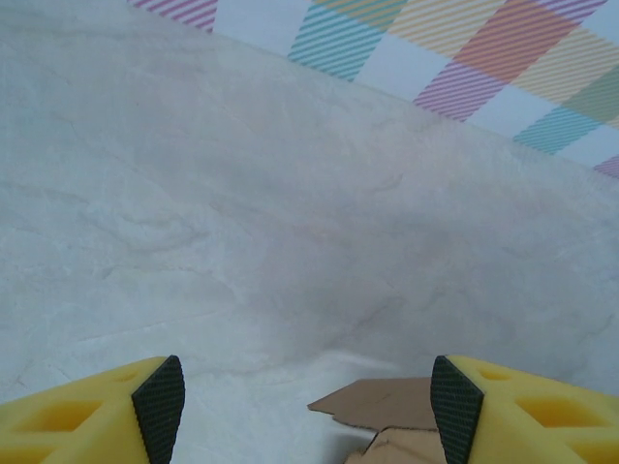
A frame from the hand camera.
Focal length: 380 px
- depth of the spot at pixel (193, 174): 13.7 inches.
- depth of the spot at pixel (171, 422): 3.4 inches.
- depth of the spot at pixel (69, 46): 13.6 inches.
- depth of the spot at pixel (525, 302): 17.9 inches.
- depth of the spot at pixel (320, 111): 17.2 inches.
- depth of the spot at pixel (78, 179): 12.1 inches.
